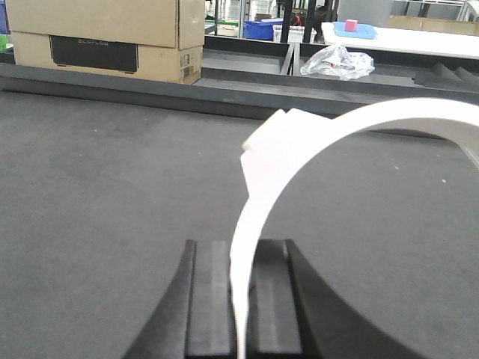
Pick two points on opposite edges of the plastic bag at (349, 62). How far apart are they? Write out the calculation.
Real size ≈ 27.6 cm
Edge pixels: (310, 58), (373, 65)
Size in pixels = √((373 − 310)² + (65 − 58)²) = 63 px
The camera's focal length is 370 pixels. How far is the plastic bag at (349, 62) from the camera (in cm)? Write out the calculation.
Depth = focal length × real size ÷ size in pixels = 370 × 27.6 ÷ 63 = 162.1 cm
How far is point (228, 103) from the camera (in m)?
0.97
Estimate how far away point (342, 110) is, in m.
0.96
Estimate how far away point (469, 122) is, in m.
0.12
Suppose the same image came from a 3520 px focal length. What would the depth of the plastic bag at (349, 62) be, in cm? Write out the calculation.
Depth = focal length × real size ÷ size in pixels = 3520 × 27.6 ÷ 63 = 1542.1 cm
